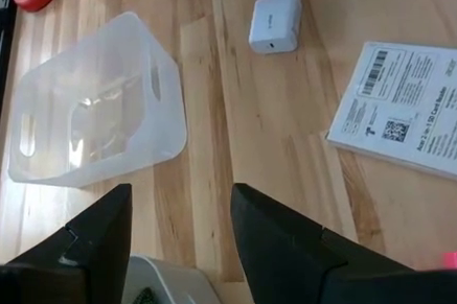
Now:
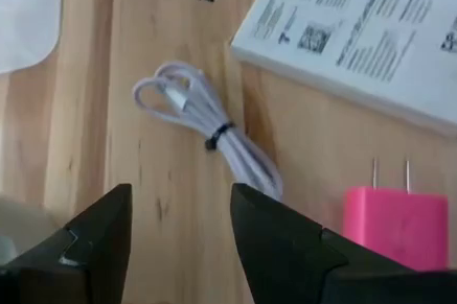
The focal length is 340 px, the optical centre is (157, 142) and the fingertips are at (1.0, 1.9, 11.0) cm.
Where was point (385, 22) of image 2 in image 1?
[455, 113]
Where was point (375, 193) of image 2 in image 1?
out of view
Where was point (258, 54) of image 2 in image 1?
[350, 145]
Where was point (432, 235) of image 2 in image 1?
out of view
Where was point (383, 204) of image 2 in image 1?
out of view
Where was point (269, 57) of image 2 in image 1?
[359, 147]
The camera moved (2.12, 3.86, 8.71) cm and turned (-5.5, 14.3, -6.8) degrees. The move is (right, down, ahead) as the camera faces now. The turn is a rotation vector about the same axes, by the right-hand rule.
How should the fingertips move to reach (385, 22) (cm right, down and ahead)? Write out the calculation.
Same point in image 1: (455, 113)
Lens distortion: small
Without the rotation = (455, 113) rotated by (5.5, -14.3, 6.8) degrees = (334, 113)
Shift in y = 113 - 22 = 91 px
Pixels from centre = 113 - 142 = -29 px
Depth = (focal length · move down - pixels from centre · move ahead) / shift = (340 · 3.86 - (-29) · 8.71) / 91 = (1312.4 - (-252.59)) / 91 = 1564.99 / 91 = 17.2 cm
Right of the camera ≈ 11.7 cm
Down from the camera ≈ -6.2 cm
Offset = (right, down, depth) - fingertips = (11.7, -6.2, 17.2) - (1.0, 1.9, 11.0) = (10.7, -8.1, 6.2) cm
Between the fingers? no
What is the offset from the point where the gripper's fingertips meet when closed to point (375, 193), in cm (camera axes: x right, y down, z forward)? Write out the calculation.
Same point in image 1: out of view, so can't triangulate
Estimated depth ≈ 13.5 cm
Right of the camera ≈ 8.8 cm
Down from the camera ≈ 2.1 cm
Offset = (right, down, depth) - fingertips = (8.8, 2.1, 13.5) - (1.0, 1.9, 11.0) = (7.8, 0.2, 2.5) cm
Between the fingers? no
